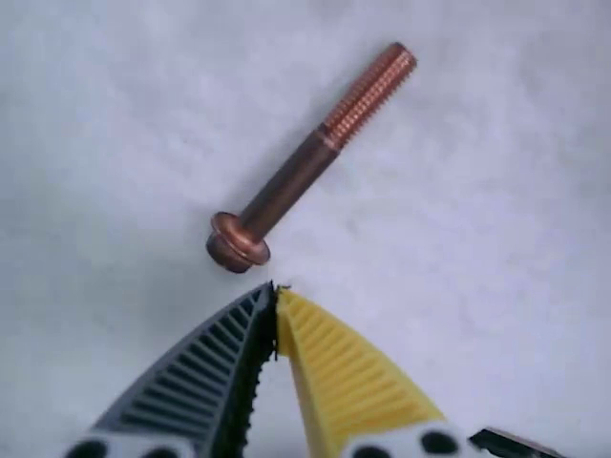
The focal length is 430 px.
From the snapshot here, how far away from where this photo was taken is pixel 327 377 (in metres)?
0.10

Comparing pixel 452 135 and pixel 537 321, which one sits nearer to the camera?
pixel 452 135

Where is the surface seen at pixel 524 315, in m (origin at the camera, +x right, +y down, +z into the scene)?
(0.076, 0.030, 0.152)

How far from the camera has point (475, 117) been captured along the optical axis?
0.12 metres

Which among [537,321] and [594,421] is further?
[594,421]

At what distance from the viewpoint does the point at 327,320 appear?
11.2cm

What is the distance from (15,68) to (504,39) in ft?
0.42

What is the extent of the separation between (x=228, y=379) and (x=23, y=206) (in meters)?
0.09

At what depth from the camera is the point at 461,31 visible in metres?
0.11

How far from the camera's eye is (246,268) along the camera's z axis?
5.22 inches

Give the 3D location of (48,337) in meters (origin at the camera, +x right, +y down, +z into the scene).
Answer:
(-0.090, 0.037, 0.150)

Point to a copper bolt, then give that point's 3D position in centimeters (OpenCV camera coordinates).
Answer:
(303,169), at (-0.1, -1.7, 12.0)

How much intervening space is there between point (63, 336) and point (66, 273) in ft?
0.09

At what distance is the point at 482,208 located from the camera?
0.441 feet

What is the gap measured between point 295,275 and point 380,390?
0.195ft

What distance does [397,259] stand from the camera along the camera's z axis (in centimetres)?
14.1

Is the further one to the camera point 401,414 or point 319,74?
point 319,74

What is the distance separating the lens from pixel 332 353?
3.99 inches
